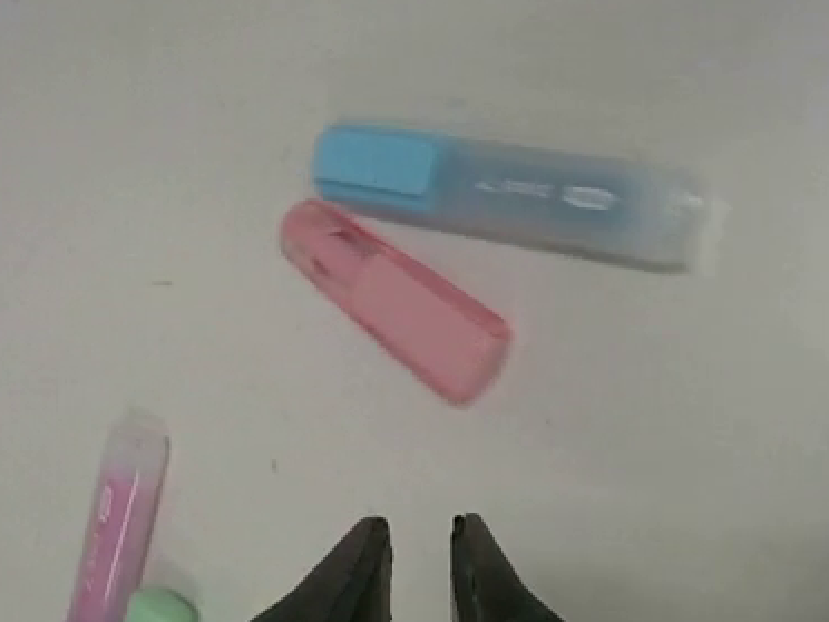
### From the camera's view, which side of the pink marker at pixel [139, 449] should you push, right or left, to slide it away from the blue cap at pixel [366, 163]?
right

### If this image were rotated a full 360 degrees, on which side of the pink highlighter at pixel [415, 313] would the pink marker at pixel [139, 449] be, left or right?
left

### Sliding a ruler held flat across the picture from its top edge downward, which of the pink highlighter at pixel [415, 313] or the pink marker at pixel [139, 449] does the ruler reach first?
the pink highlighter

